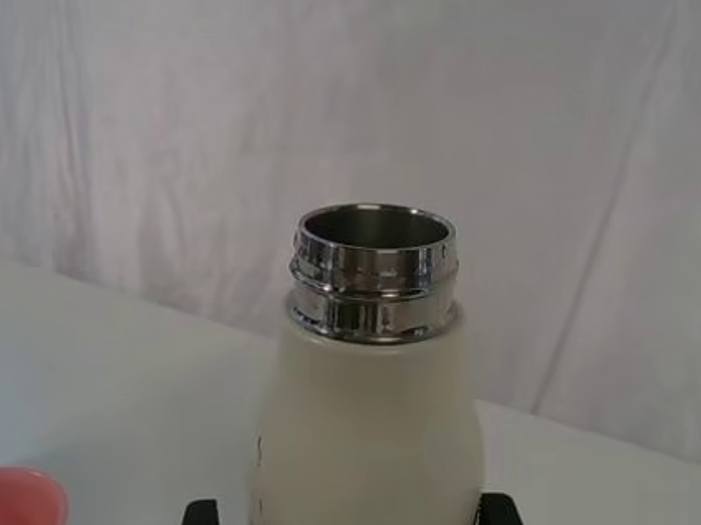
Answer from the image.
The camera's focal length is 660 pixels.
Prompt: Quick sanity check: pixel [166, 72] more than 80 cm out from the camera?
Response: no

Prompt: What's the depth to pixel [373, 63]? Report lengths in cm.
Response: 51.8

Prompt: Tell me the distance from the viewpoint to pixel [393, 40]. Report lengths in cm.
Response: 50.6

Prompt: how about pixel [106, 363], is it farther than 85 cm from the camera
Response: no

